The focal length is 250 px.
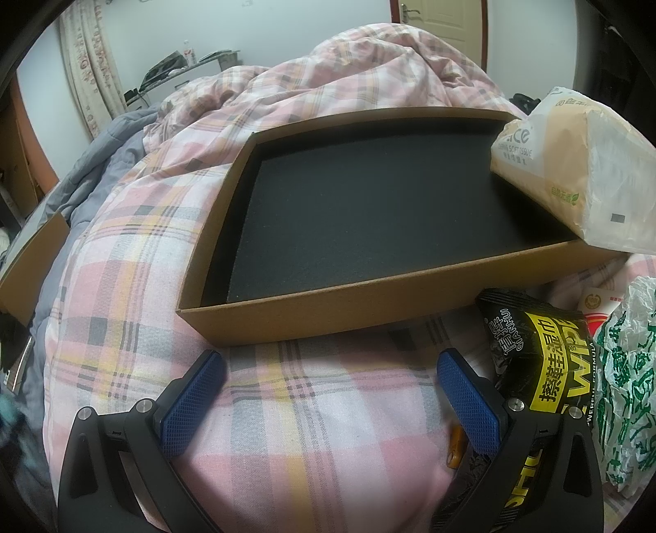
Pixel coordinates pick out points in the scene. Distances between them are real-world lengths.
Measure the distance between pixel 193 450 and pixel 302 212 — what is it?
0.494 ft

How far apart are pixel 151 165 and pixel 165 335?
221 mm

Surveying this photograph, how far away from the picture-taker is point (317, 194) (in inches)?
6.90

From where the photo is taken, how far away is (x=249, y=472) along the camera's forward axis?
0.198ft

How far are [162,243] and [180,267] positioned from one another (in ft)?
0.08

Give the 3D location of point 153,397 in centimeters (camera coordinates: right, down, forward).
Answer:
(-7.5, 5.1, 7.7)

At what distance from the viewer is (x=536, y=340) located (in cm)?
6.9

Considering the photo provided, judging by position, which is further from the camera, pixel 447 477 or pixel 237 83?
pixel 237 83

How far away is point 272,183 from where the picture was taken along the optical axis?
198 mm

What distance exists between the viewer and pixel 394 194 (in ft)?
0.53

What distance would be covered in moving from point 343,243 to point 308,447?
106mm

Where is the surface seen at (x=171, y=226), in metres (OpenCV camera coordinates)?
(-0.103, -0.032, 0.135)

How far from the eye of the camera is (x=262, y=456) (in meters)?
0.07

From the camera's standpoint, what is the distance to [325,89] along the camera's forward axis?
0.975 ft

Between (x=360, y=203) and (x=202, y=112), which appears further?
(x=202, y=112)

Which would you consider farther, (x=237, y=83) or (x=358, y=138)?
(x=237, y=83)

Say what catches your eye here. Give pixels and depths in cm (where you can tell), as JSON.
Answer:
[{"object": "shallow cardboard box", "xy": [328, 312], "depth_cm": 9.4}, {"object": "green-printed white plastic bag", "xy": [627, 390]}, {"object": "pink plaid quilt", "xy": [135, 254], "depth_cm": 11.2}]

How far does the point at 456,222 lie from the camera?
13.8cm
